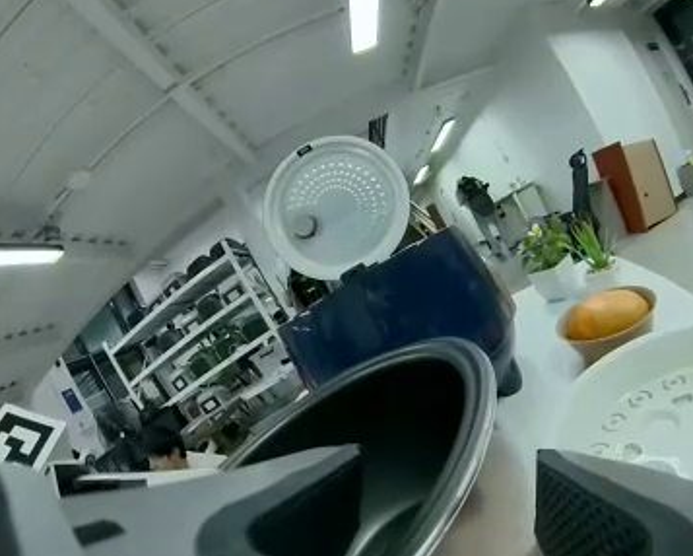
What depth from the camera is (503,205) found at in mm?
4115

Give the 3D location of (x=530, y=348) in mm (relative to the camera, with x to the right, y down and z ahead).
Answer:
(262, 102, 355)

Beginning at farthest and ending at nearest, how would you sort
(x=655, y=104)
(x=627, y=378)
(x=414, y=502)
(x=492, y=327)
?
1. (x=655, y=104)
2. (x=492, y=327)
3. (x=414, y=502)
4. (x=627, y=378)

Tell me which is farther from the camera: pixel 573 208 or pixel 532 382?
pixel 573 208

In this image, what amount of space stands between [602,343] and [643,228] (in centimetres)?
335.1

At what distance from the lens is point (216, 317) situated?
3.04m

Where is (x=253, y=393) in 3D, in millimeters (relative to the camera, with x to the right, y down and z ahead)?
(-1005, 1155, 2987)

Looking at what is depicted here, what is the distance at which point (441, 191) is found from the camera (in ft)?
17.51

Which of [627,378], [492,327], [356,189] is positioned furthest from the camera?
[356,189]

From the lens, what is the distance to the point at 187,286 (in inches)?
117.94

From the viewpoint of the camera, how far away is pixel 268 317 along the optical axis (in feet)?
9.59

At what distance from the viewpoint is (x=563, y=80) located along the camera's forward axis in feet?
7.46

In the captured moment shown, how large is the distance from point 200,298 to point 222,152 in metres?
1.61

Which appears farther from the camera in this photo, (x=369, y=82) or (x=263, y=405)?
(x=263, y=405)

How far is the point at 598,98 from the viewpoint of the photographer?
2.14m

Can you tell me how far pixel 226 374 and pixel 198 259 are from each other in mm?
1370

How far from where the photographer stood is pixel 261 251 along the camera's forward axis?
3.48 metres

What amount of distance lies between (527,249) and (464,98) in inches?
196.32

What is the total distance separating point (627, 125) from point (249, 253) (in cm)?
452.8

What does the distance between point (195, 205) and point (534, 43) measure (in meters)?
4.26

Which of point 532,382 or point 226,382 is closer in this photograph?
point 532,382

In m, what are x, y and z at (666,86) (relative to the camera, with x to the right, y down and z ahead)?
(3.869, -2.799, 1.997)

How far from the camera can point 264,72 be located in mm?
2353
